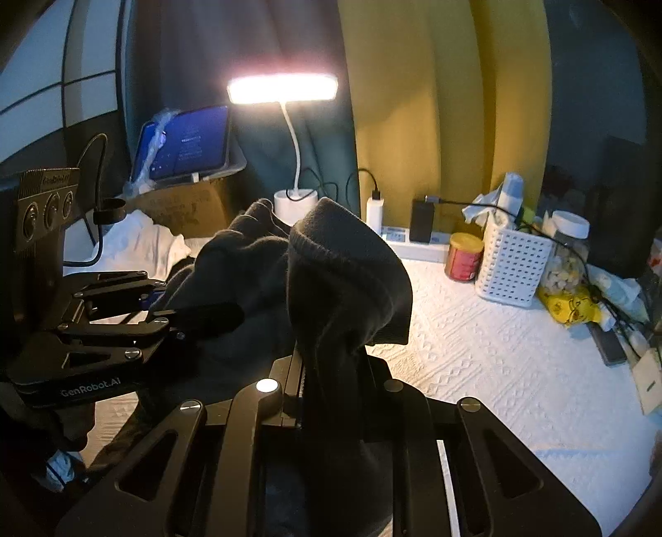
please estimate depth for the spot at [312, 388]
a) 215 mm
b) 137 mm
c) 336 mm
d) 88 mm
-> d
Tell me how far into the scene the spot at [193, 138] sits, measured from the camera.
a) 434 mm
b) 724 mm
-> a
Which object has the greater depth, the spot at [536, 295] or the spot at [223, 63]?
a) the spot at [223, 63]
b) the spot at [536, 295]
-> a
